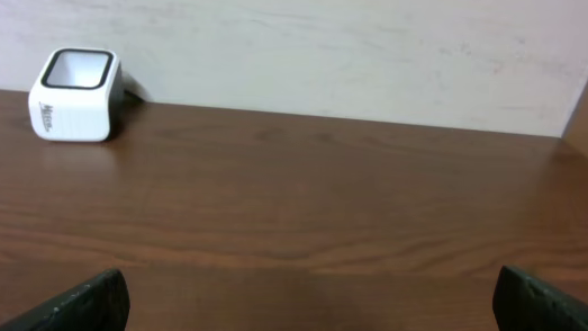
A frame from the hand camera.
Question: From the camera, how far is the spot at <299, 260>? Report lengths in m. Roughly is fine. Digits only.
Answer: 0.32

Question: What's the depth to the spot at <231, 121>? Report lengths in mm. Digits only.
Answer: 545

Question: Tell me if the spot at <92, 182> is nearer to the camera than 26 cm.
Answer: nope

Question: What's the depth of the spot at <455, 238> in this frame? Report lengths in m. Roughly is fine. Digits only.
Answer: 0.36

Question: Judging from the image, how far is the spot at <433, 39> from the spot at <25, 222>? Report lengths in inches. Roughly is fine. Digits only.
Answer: 21

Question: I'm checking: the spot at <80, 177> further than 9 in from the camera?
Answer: yep

